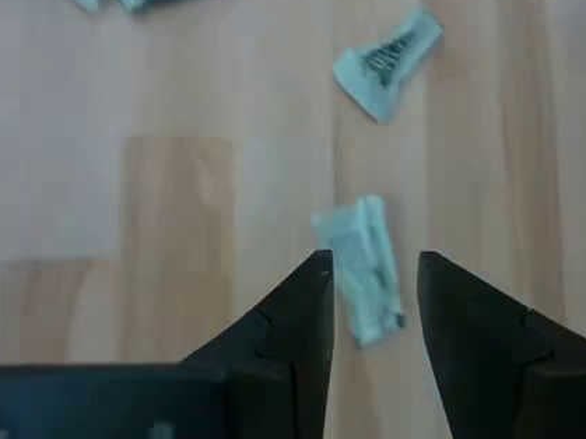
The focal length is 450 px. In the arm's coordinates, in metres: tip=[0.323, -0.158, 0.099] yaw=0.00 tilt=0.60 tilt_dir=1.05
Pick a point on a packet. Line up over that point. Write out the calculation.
Packet: pixel (361, 277)
Going straight down, the gripper lands at: (293, 268)
Error right in the image: about 0.029 m
Error up in the image: about -0.004 m
Image right, in the arm's axes = (cos(yaw), sin(yaw)) = (cos(0.00), sin(0.00)) = (1.000, 0.000)
Image up, in the arm's axes = (-sin(yaw), cos(yaw)) = (0.000, 1.000)
Move = error right * image right + error up * image up = 0.029 * (1.000, 0.000) + (-0.004) * (0.000, 1.000) = (0.029, -0.004) m
New position = tip + move = (0.323, -0.158) + (0.029, -0.004) = (0.352, -0.162) m
Length of the move = sqrt(0.029^2 + (-0.004)^2) = 0.029 m
Lined up before moving (within 0.02 m)? 0.029 >= 0.02, so no
